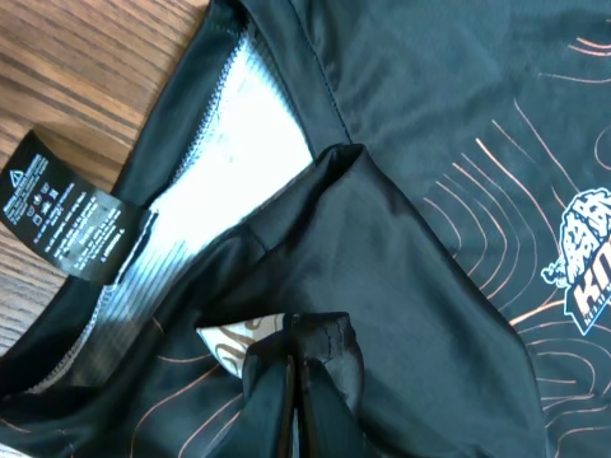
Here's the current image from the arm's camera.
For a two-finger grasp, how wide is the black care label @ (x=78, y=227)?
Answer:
Approximately 28 millimetres.
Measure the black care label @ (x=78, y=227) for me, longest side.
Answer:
Maybe 48 millimetres.
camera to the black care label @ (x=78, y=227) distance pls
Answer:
Close to 129 millimetres.
